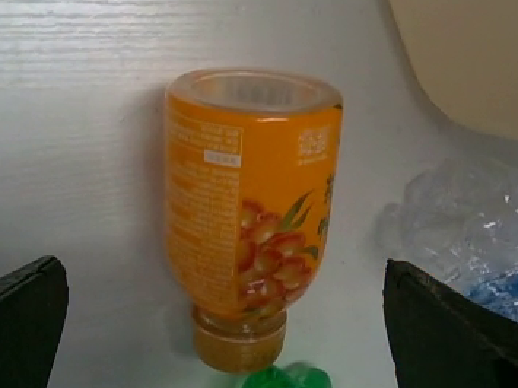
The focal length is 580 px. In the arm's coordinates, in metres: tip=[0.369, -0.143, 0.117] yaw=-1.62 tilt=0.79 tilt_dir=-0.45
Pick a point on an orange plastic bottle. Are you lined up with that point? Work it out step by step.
Orange plastic bottle: at (247, 218)
Where the gripper would land if it went straight down: (166, 228)
Offset right in the image ≈ 0.022 m
Offset up in the image ≈ 0.007 m
Image right, in the arm's axes = (cos(yaw), sin(yaw)) = (cos(-1.62), sin(-1.62)) = (-0.049, -0.999)
Image up, in the arm's axes = (-sin(yaw), cos(yaw)) = (0.999, -0.049)
Move = offset right × image right + offset up × image up = 0.022 × (-0.049, -0.999) + 0.007 × (0.999, -0.049) = (0.006, -0.022) m
Target = tip + move = (0.369, -0.143) + (0.006, -0.022) = (0.375, -0.165) m
Distance to move = √(0.006² + (-0.022)²) = 0.023 m
Lined up (within 0.02 m)? 0.023 ≥ 0.02, so no
